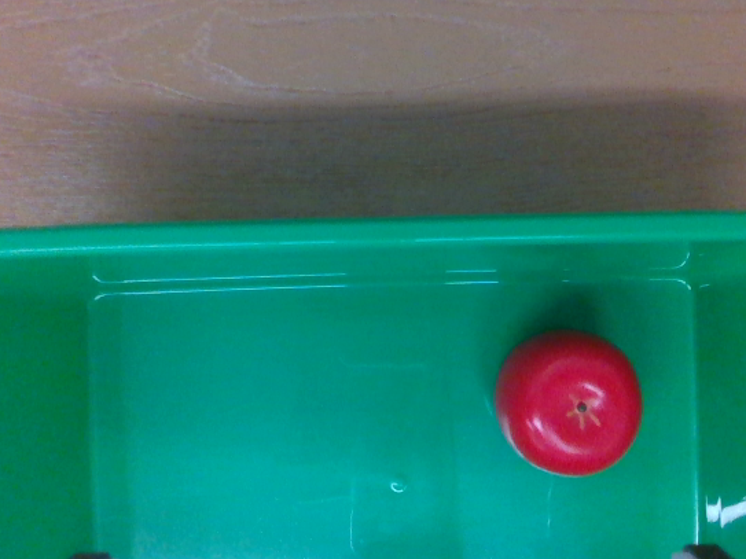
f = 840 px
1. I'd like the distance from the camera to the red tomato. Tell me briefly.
41 cm from the camera.
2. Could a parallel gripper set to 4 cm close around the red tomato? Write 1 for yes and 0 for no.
0
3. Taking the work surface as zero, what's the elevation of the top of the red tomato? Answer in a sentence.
It reaches 8 cm.
